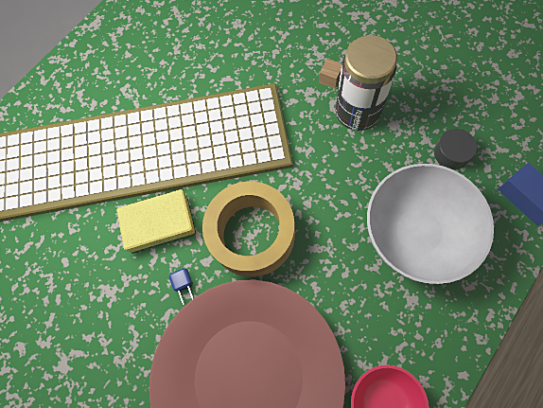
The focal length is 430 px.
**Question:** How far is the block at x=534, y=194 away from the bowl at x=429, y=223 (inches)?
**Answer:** roughly 5.0 inches

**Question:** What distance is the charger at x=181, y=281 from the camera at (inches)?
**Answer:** roughly 21.2 inches

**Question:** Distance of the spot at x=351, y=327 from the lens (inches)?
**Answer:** roughly 20.6 inches

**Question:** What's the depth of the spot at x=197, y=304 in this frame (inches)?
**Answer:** roughly 20.7 inches

